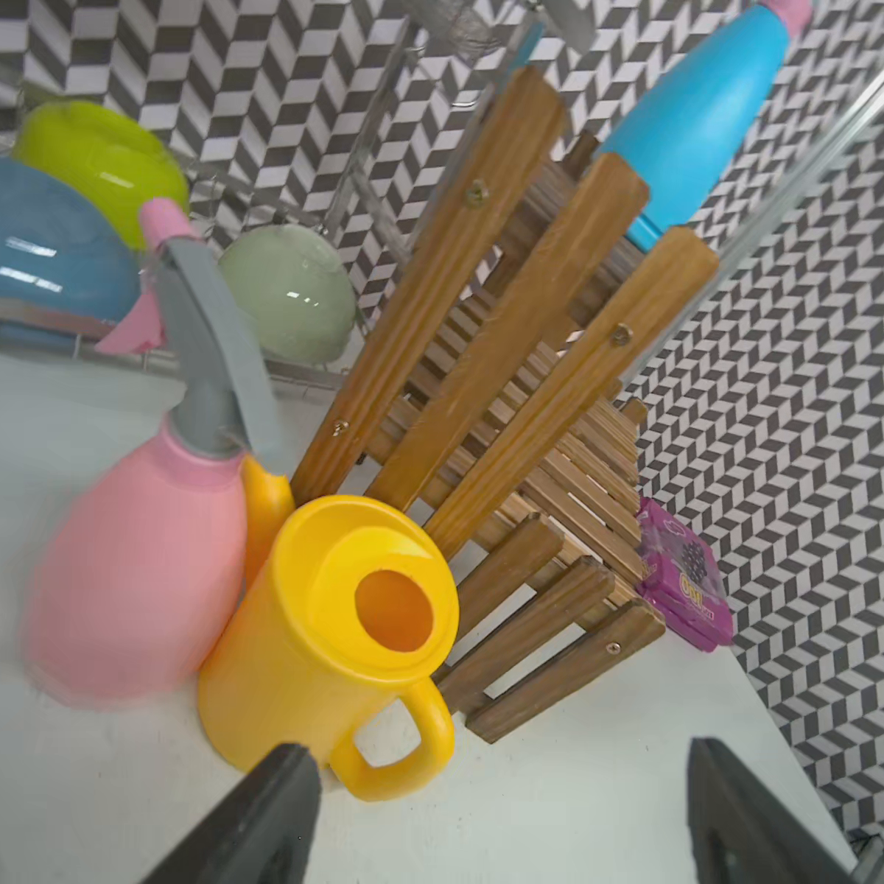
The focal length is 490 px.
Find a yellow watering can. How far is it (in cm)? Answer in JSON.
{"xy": [338, 636], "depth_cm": 20.4}
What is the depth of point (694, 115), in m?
0.321
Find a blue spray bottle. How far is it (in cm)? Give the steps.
Pixel: (701, 133)
Edge pixels: (663, 76), (743, 138)
Size in pixels = √((743 - 663)² + (138 - 76)²) = 101 px
Physical size ≈ 6.5 cm
Depth = focal length × physical size / size in pixels = 490 × 6.5 / 101 = 31.5 cm
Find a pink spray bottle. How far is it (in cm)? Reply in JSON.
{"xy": [137, 581], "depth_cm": 20.0}
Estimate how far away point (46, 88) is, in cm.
39.7
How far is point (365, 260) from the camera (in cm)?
61.5
